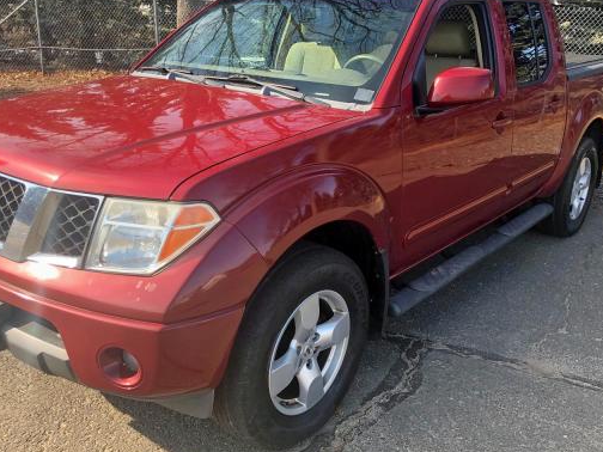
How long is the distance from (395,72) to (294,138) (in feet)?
2.64

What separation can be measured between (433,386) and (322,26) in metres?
1.96

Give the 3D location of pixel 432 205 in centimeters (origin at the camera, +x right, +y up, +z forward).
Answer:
(69, 11, 341)

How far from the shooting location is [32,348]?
90.1 inches

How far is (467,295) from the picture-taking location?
430 cm

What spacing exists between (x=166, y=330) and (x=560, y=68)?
3.80 m

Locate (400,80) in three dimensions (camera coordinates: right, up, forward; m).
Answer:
(0.47, 0.69, 3.08)

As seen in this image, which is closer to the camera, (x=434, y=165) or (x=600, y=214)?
(x=434, y=165)

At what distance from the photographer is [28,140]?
8.22ft

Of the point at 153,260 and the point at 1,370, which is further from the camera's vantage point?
the point at 1,370

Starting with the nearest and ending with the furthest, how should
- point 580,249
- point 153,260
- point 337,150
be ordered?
point 153,260
point 337,150
point 580,249

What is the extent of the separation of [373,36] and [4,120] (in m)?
1.81

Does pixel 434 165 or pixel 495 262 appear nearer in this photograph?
pixel 434 165

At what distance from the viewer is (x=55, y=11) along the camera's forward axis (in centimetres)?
1519

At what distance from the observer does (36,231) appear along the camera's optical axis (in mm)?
2250

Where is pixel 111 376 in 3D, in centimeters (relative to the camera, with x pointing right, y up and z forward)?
(-65, -51, 223)

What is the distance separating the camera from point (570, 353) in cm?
363

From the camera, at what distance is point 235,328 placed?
2256 millimetres

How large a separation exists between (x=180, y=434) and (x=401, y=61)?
1996 millimetres

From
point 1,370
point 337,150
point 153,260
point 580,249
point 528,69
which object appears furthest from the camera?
point 580,249

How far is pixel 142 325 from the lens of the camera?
2091 millimetres

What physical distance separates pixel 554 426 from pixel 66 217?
7.57 feet

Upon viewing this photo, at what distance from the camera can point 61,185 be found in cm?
221
